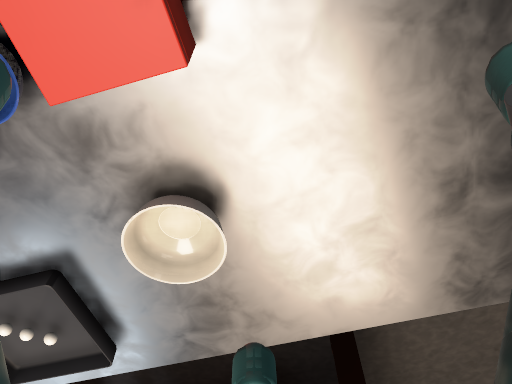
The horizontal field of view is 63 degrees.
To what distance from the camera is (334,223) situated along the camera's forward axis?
1.885 ft

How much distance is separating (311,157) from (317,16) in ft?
0.534

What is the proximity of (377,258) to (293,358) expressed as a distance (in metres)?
1.742

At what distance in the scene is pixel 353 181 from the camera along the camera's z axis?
21.13 inches

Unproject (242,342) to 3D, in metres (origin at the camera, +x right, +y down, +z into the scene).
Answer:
(-0.023, 0.256, 0.716)

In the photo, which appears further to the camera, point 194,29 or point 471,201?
point 471,201

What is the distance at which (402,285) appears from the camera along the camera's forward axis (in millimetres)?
644

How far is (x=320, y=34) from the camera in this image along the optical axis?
17.13 inches

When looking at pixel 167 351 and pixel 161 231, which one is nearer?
pixel 161 231

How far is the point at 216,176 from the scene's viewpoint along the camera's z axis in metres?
0.530

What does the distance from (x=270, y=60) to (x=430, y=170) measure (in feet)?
0.807

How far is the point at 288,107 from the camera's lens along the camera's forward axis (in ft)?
1.573

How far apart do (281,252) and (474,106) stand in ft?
1.006

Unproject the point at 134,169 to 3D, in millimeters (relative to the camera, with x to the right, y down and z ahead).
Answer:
(-151, -28, 523)

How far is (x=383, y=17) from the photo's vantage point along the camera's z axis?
0.427 m

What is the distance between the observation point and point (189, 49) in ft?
1.318

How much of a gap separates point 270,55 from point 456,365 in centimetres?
232.4

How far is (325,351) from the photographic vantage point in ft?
7.048

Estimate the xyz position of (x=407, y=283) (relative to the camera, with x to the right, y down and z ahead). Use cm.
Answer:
(23.0, 13.9, 64.1)

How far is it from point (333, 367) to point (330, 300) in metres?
1.763

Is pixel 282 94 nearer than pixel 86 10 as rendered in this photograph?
No

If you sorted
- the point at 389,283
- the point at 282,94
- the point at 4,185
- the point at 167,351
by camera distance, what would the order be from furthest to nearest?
the point at 167,351 → the point at 389,283 → the point at 4,185 → the point at 282,94

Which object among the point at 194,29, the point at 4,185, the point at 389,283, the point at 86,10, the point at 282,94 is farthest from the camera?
the point at 389,283
